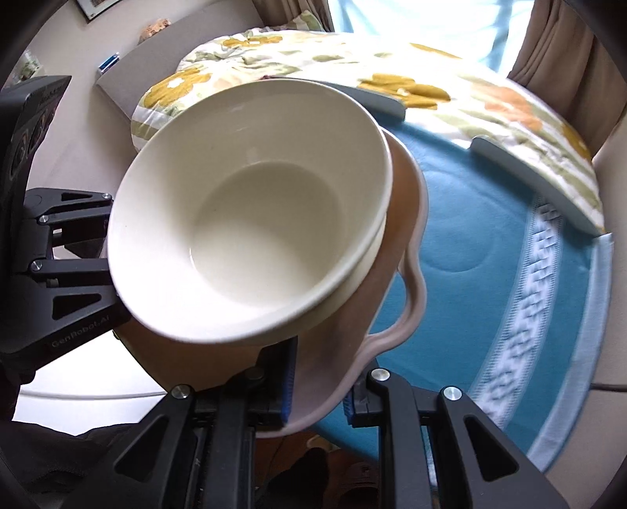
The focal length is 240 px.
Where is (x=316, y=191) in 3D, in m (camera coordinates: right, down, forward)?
(0.001, -0.035, 0.108)

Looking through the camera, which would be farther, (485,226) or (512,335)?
(485,226)

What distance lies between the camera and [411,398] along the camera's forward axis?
63 millimetres

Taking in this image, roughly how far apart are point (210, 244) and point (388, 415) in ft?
0.351

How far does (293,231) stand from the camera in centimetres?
10.7

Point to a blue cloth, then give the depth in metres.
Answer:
[490, 243], 0.192 metres

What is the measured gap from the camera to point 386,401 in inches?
2.55

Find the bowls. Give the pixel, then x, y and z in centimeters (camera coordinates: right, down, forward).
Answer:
(259,219), at (-2.6, -2.2, 11.2)

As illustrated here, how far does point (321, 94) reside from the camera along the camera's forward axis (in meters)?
0.080

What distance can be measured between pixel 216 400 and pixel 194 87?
933 millimetres

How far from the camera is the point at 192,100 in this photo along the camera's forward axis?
57.8 centimetres

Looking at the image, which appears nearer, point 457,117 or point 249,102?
point 249,102

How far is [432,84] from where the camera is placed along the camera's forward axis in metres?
0.490

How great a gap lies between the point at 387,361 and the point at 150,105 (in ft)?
3.348

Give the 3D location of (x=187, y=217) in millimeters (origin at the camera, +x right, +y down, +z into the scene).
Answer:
(-69, -27, 117)

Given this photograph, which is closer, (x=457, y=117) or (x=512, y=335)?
(x=512, y=335)

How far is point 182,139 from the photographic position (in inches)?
3.88

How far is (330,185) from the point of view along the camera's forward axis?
105mm

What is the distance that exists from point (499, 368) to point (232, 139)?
0.268 metres
